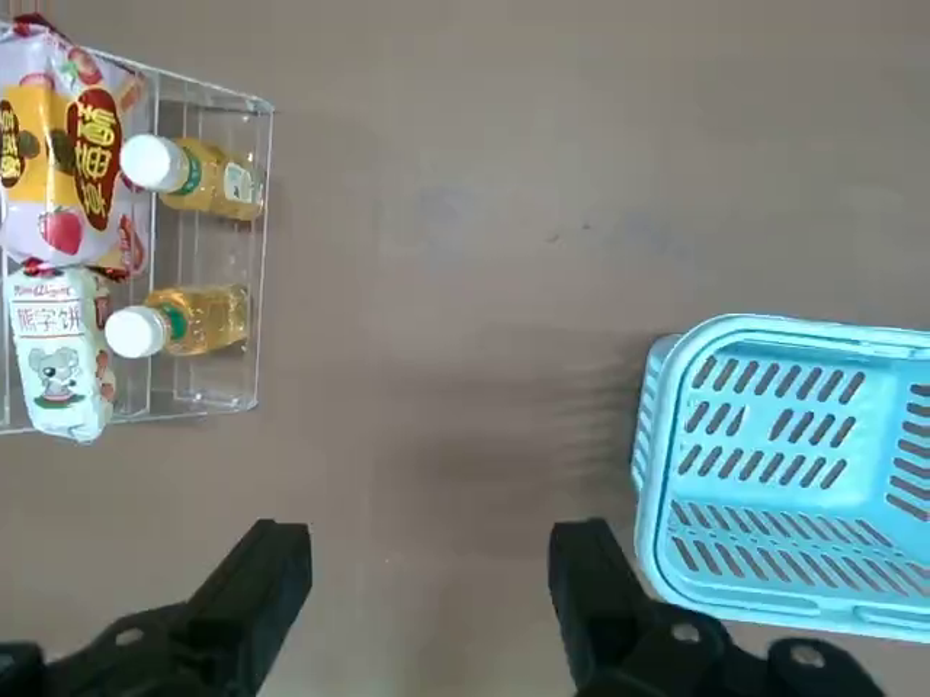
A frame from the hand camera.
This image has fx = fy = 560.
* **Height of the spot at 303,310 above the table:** 0.0 centimeters
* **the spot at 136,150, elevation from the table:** 16.3 centimeters
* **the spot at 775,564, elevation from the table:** 12.4 centimeters
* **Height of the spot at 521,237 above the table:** 0.0 centimeters
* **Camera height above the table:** 58.3 centimeters
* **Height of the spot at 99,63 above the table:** 13.6 centimeters
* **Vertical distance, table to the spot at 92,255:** 14.6 centimeters
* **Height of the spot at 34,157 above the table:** 17.5 centimeters
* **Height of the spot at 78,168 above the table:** 15.2 centimeters
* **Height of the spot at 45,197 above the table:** 17.6 centimeters
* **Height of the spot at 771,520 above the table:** 4.5 centimeters
